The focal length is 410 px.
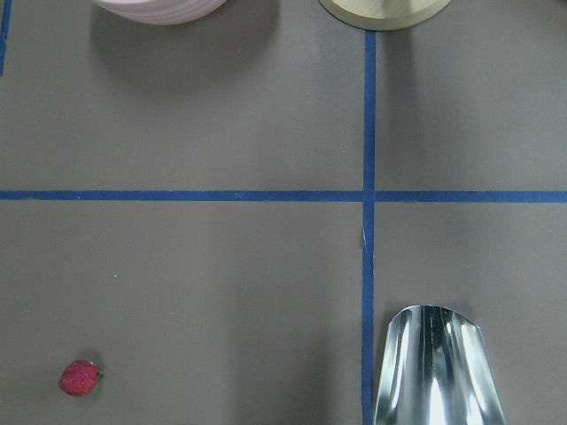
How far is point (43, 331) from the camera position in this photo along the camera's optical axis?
40.6 centimetres

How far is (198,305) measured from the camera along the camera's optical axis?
0.38 m

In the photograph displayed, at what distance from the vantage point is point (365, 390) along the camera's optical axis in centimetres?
35.1

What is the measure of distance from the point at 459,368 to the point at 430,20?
1.001ft

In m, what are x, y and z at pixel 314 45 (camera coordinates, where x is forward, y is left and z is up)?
(0.393, -0.029, 0.159)

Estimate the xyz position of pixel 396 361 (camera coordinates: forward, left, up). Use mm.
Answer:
(332, -91, -122)

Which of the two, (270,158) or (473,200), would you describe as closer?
(473,200)

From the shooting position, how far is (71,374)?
0.37 metres

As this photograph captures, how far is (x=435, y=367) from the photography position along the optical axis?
1.067 ft

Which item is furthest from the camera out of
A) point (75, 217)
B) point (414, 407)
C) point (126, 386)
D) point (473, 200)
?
point (75, 217)

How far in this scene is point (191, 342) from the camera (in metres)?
0.38

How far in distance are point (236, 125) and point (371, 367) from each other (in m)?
0.25

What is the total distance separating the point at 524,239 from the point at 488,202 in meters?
0.04

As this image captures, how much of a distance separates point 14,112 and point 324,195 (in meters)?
0.35

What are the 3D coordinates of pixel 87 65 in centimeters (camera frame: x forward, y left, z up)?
(43.1, 20.8, 15.3)

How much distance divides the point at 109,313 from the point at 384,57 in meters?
0.36

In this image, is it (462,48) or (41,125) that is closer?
(462,48)

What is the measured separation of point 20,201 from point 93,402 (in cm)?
21.7

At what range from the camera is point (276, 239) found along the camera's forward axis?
37.8 cm

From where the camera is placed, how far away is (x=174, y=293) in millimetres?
388

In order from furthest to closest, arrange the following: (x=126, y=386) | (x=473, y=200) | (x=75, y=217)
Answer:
(x=75, y=217) → (x=126, y=386) → (x=473, y=200)

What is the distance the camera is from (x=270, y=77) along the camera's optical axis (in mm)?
396
